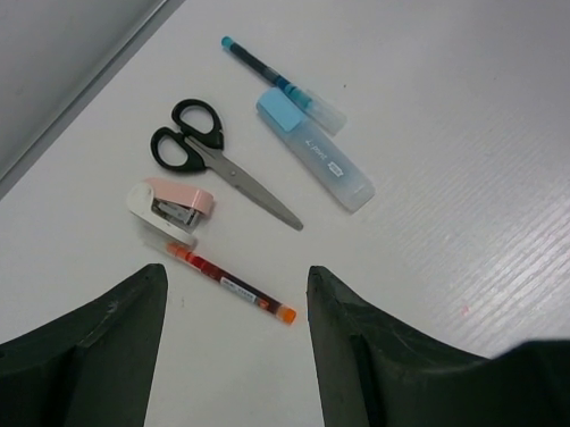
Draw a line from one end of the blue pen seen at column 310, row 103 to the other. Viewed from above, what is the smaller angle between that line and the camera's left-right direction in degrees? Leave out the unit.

46

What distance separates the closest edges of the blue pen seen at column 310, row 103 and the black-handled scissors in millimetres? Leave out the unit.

43

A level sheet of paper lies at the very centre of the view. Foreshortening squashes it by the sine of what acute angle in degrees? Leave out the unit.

64

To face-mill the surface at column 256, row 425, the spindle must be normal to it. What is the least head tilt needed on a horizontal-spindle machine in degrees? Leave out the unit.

90

